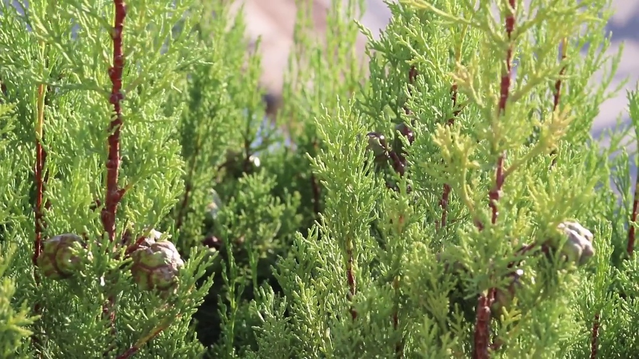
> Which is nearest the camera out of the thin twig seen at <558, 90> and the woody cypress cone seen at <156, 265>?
the woody cypress cone
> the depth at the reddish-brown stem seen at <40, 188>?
53.7 centimeters
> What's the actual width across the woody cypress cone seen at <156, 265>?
2.6 centimeters
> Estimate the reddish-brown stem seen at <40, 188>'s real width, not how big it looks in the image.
0.4 centimeters
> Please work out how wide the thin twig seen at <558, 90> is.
0.3 centimeters
